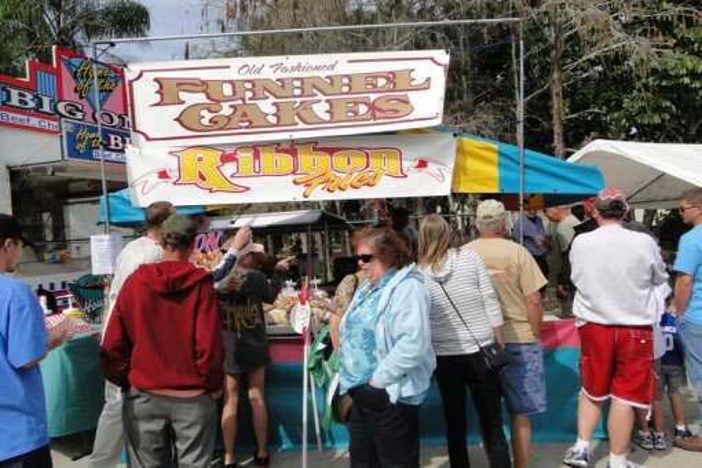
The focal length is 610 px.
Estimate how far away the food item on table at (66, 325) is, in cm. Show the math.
Opposite edges: (45, 317), (90, 331)
Actual size ≈ 21.0 cm
Apparent size = sqrt((90 - 45)^2 + (331 - 317)^2) = 47 px
Distance from the camera = focal length * actual size / apparent size = 610 * 21.0 / 47 = 272.6 cm
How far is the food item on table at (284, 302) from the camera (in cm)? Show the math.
Opposite edges: (271, 306), (297, 296)
Actual size ≈ 25.8 cm
Apparent size = sqrt((297 - 271)^2 + (306 - 296)^2) = 28 px
Distance from the camera = focal length * actual size / apparent size = 610 * 25.8 / 28 = 562.1 cm
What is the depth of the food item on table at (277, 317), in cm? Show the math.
Opposite edges: (265, 316), (289, 316)
Actual size ≈ 19.9 cm
Apparent size = 289 - 265 = 24 px
Distance from the camera = focal length * actual size / apparent size = 610 * 19.9 / 24 = 505.8 cm
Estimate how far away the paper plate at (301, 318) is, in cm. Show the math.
Opposite edges: (300, 303), (300, 334)
Actual size ≈ 20.3 cm
Apparent size = 334 - 303 = 31 px
Distance from the camera = focal length * actual size / apparent size = 610 * 20.3 / 31 = 399.5 cm
